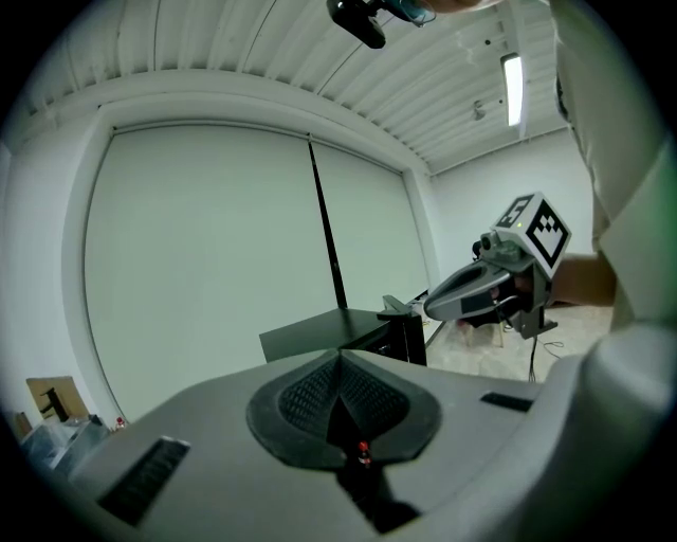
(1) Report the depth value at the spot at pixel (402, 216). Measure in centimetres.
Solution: 219.9 cm
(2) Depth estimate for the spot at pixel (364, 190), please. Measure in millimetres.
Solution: 1750 mm
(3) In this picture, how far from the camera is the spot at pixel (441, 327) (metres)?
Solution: 2.169 m
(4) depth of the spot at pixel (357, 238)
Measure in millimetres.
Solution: 1557 mm
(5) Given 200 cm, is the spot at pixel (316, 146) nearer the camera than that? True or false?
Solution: True
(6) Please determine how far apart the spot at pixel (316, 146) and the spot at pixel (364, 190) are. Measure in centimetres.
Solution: 71.8 cm
